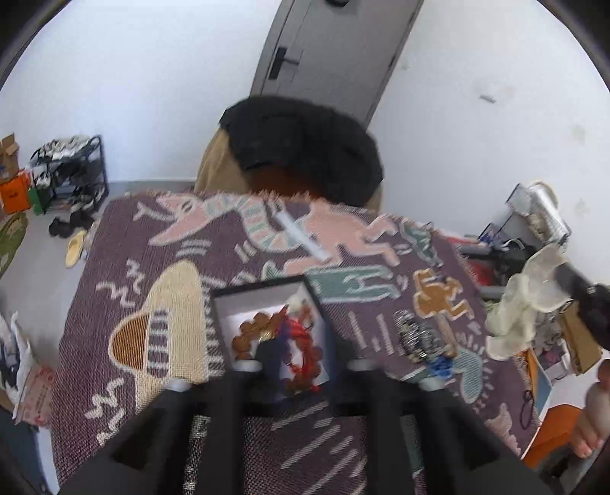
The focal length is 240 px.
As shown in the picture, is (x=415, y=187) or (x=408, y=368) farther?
(x=415, y=187)

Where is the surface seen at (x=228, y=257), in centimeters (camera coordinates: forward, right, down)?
(31.4, -10.6, -0.4)

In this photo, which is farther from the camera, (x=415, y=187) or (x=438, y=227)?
(x=415, y=187)

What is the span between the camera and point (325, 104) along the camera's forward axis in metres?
1.352

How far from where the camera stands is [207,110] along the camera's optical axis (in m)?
1.182

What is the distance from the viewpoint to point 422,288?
1.310 ft

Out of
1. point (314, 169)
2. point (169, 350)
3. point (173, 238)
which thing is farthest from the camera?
point (314, 169)

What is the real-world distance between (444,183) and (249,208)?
1054mm

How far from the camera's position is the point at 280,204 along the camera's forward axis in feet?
1.323

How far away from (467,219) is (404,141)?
66.0 centimetres

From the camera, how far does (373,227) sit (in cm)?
46.6

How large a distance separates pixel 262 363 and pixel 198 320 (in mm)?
190

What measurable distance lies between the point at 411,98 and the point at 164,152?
1684 millimetres

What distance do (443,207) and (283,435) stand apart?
1.185m

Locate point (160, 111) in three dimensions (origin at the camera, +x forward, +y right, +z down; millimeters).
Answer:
(1056, -929, -956)

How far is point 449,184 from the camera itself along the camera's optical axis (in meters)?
0.967

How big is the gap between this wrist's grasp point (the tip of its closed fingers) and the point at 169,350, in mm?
170

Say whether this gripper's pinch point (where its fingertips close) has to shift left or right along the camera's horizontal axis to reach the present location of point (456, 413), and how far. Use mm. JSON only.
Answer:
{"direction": "right", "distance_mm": 44}

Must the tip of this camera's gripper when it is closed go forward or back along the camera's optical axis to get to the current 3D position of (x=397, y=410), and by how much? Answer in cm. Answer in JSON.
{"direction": "back", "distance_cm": 7.8}

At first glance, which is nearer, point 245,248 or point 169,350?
point 169,350

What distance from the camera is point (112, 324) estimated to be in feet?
0.622

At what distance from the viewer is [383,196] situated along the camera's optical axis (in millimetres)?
1436

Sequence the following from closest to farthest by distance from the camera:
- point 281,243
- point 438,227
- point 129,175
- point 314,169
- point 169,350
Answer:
point 169,350 → point 281,243 → point 314,169 → point 438,227 → point 129,175

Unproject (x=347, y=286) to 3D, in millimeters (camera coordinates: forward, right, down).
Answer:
(347, 63, 38)

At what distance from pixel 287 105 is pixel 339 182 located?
0.254m

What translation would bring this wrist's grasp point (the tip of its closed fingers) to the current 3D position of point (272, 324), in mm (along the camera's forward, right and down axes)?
(106, -34, 32)

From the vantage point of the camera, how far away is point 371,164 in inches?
24.12
